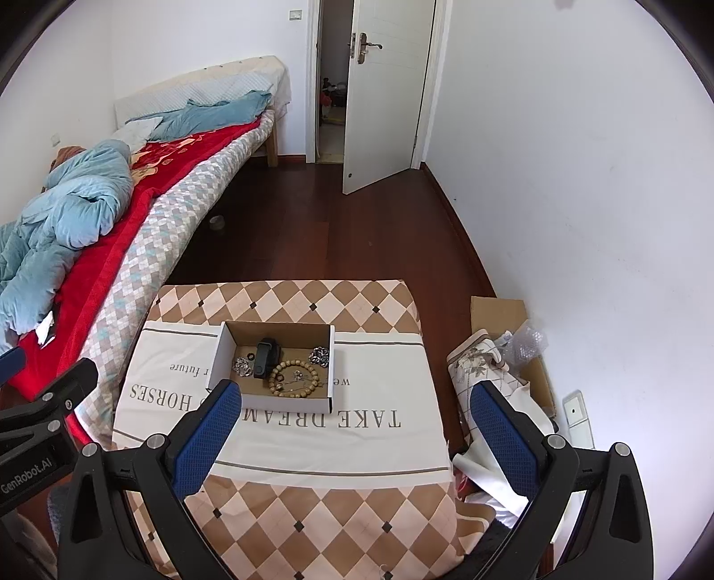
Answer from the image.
(1) Identify whichever of the checkered bedroom table at [313, 513] and the box at [223, 353] lies farther from the camera. Answer in a sentence.
Solution: In this photo, of the checkered bedroom table at [313, 513] and the box at [223, 353], the more distant one is the box.
(2) What is the distance between the camera and the point at [223, 488] (mm)? Roughly is fine. Answer in a sentence.
Solution: The camera sees the point at [223, 488] at a depth of 302 mm.
(3) Which is nearer to the camera, would you say: the point at [157, 272] or the point at [388, 459]? Answer in a sentence.
Solution: Between the point at [157, 272] and the point at [388, 459], the one more in the foreground is the point at [388, 459].
(4) Looking at this photo, is the point at [162, 271] farther from the camera than the point at [215, 366]?
Solution: yes
